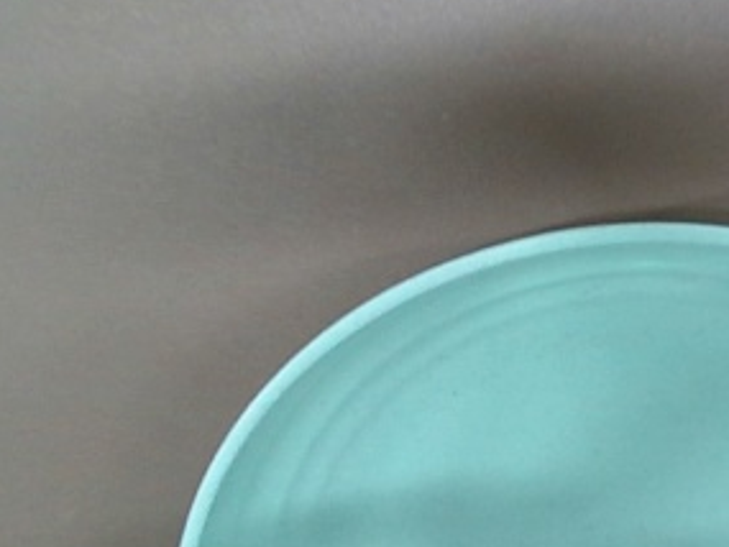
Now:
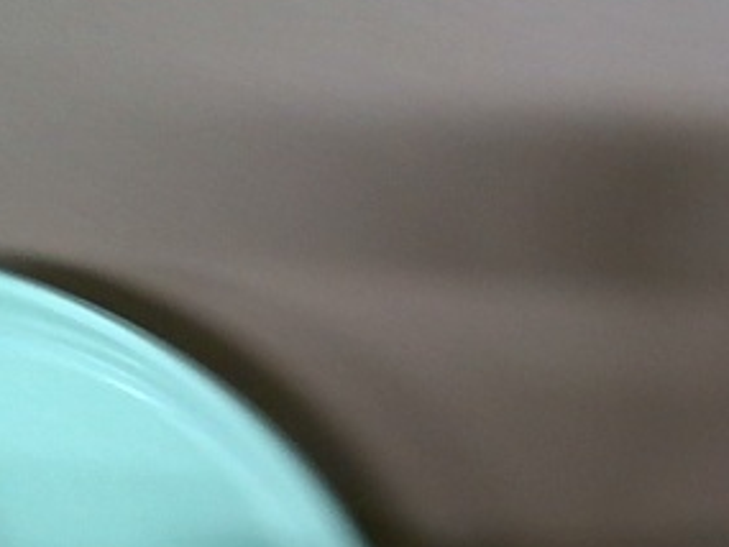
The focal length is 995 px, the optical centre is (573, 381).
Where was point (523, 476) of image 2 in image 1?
out of view
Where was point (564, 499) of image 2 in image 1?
out of view
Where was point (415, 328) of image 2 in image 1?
out of view
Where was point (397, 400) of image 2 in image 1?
out of view
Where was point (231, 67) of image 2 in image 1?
out of view
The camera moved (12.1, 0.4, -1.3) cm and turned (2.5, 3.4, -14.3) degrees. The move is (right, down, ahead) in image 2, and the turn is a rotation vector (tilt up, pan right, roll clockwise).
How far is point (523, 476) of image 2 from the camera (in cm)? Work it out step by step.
In image 1: out of view, so can't triangulate
Depth ≈ 21.9 cm
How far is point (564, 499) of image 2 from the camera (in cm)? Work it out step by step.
In image 1: out of view, so can't triangulate
Depth ≈ 22.1 cm
